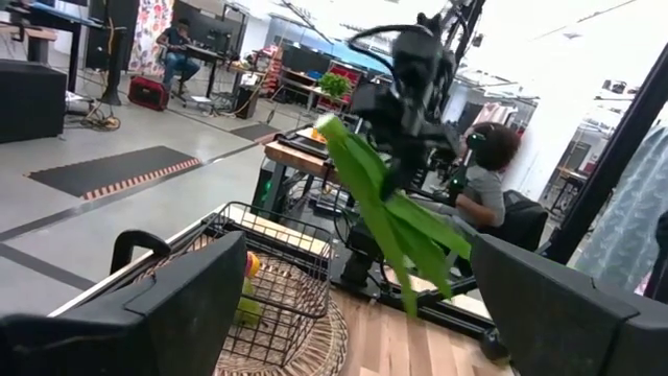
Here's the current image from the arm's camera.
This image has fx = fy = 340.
Query: What is the distance between the camera and the point at (x=550, y=160)? I need it in centimetres. Round it. Write numbers in words.
Result: four hundred fifty-nine centimetres
Query: Between the point at (x=132, y=210) and the point at (x=407, y=349), how far is it? I need it in centimetres. Round it. Write numbers in words.
Result: two hundred twenty centimetres
Query: Quick one: depth of the point at (x=137, y=141)? I need it in centimetres. Round it. Write numbers in words.
Result: three hundred thirty-five centimetres
Query: Based on this photo, what's the distance between the point at (x=162, y=103) and the point at (x=109, y=198)? I need it in centimetres. Round it. Write numbers in words.
Result: two hundred seventy-five centimetres
Query: Report the depth value at the point at (x=339, y=16). I need it in centimetres. Round it. Write numbers in words.
Result: five hundred one centimetres
Query: What distance separates the point at (x=109, y=198) from the camera? I need it in centimetres. Round it. Write numbers in words.
Result: two hundred twenty-eight centimetres
Query: Estimate the distance from the camera to the point at (x=132, y=210). I need it in centimetres. Round it. Write numbers in words.
Result: two hundred twenty-four centimetres
Query: Guess how far the point at (x=407, y=349) is from the lens. I need it in centimetres. Round it. Write numbers in words.
Result: sixty-three centimetres
